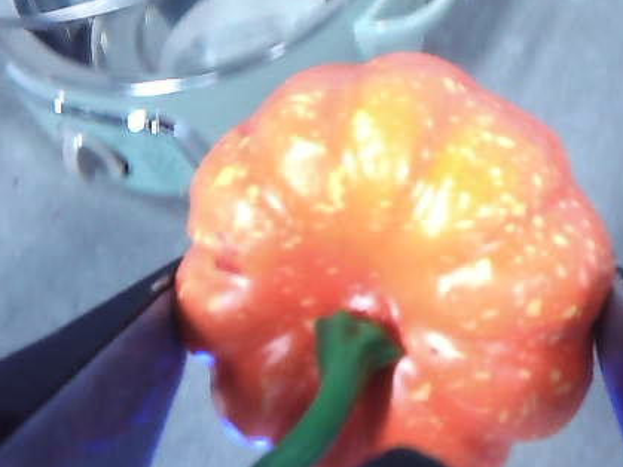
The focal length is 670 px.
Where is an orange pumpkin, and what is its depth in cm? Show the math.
Pixel: (402, 255)
Opposite edges: (208, 156), (580, 401)
Size in pixels = sqrt((580 - 208)^2 + (401 - 156)^2) = 445 px
Real size: about 7.0 cm
Distance = focal length * real size / size in pixels = 670 * 7.0 / 445 = 10.5 cm
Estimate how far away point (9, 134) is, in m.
0.478
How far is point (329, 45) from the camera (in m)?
0.329
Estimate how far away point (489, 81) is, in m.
0.456
